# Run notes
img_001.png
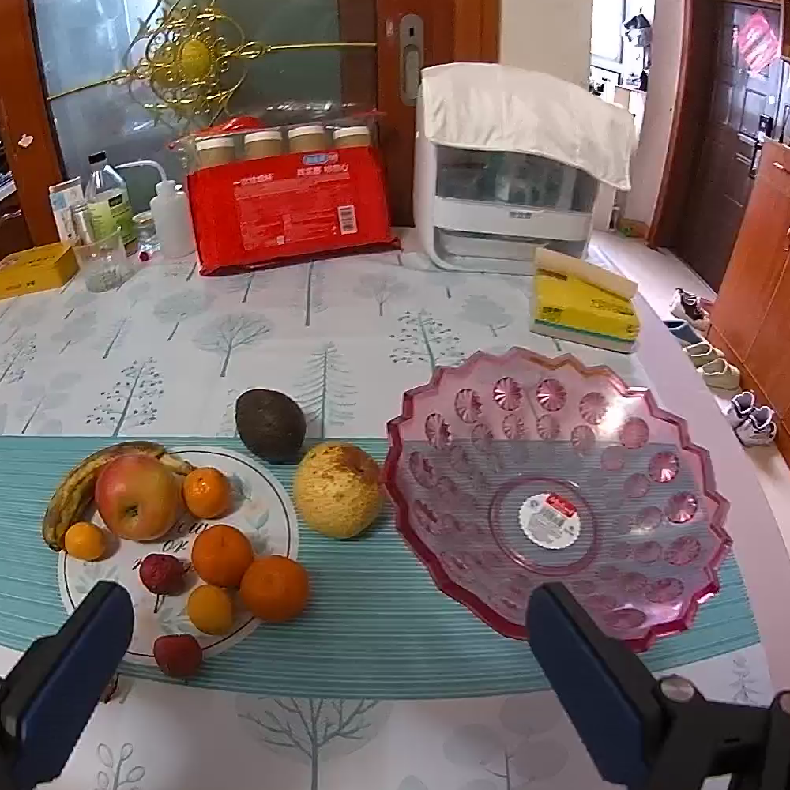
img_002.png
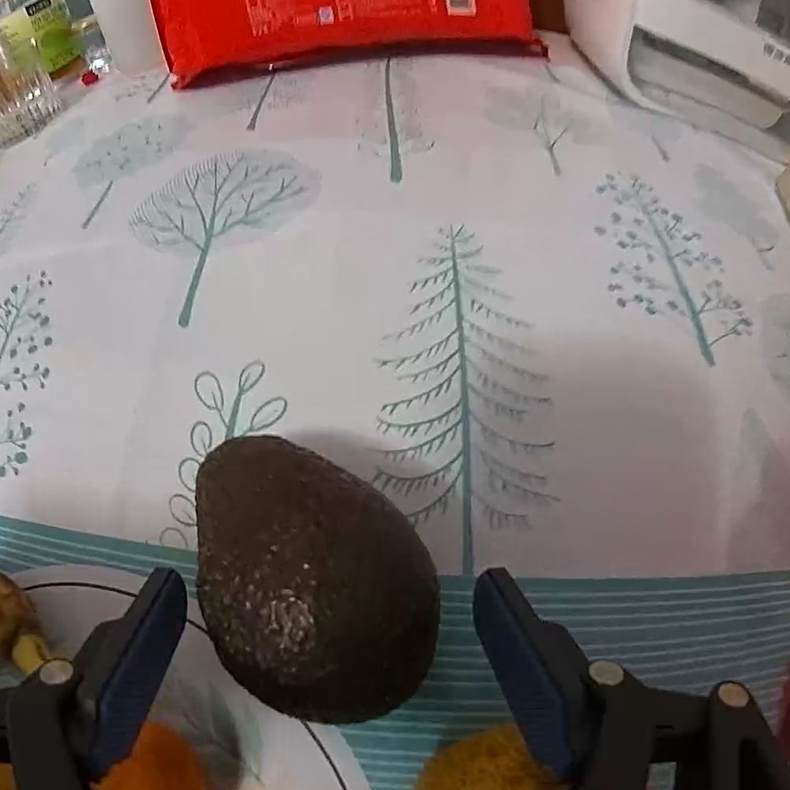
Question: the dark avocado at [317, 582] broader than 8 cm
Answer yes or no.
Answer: no

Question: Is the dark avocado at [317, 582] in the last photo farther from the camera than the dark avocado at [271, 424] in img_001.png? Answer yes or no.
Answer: no

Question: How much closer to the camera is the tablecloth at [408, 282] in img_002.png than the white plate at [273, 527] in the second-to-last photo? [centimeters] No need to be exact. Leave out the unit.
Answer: 19

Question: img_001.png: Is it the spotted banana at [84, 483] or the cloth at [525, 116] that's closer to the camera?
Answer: spotted banana

